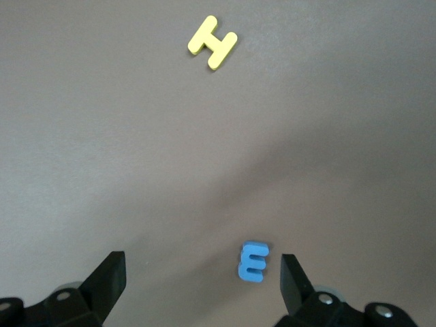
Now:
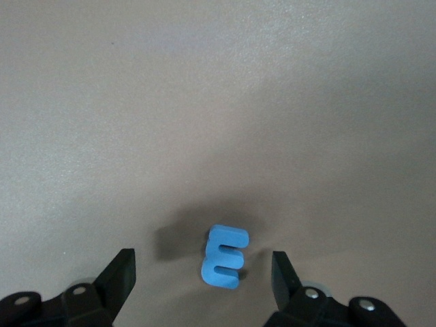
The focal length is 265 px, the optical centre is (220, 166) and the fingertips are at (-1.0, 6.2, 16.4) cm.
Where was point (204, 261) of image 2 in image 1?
[239, 265]
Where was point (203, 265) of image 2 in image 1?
[239, 268]
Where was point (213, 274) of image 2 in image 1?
[246, 273]
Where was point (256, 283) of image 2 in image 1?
[275, 278]
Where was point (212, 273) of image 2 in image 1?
[245, 272]
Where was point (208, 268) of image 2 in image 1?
[242, 270]
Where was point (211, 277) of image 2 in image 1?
[245, 275]
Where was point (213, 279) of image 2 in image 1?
[246, 276]
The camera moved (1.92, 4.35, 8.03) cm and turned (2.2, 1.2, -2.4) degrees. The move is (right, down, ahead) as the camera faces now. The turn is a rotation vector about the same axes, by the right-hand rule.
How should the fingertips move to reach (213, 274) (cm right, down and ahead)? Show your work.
Match in image 1: (246, 273)
Lens distortion: small
With the camera's turn undone = (246, 273) rotated by (-2.2, -1.2, 2.4) degrees = (236, 286)
Parallax in x = 236 − 213 = 23 px
Pixels from centre = 236 − 220 = 16 px
Depth = (focal length × move right − pixels from centre × move ahead) ÷ parallax = (265 × 1.92 − 16 × 8.03) ÷ 23 = (508.8 − 128.48) ÷ 23 = 380.32 ÷ 23 = 16.5 cm
Right of the camera = (x − centre x) × depth ÷ focal length = (213 − 220) × 16.5 ÷ 265 = -0.4 cm
Down from the camera = (y − centre y) × depth ÷ focal length = (274 − 166) × 16.5 ÷ 265 = 6.7 cm
Offset = (right, down, depth) − fingertips = (-0.4, 6.7, 16.5) − (-1.0, 6.2, 16.4) = (0.6, 0.5, 0.1) cm
Between the fingers? yes
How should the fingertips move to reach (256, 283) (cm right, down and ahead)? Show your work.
Match in image 1: (275, 278)
Lens distortion: small
With the camera's turn undone = (275, 278) rotated by (-2.2, -1.2, 2.4) degrees = (265, 292)
Parallax in x = 265 − 256 = 9 px, too small to triangulate
Estimated depth ≈ 16.7 cm
Right of the camera = (x − centre x) × depth ÷ focal length = (256 − 220) × 16.7 ÷ 265 = 2.3 cm
Down from the camera = (y − centre y) × depth ÷ focal length = (283 − 166) × 16.7 ÷ 265 = 7.4 cm
Offset = (right, down, depth) − fingertips = (2.3, 7.4, 16.7) − (-1.0, 6.2, 16.4) = (3.3, 1.2, 0.3) cm
Between the fingers? maybe
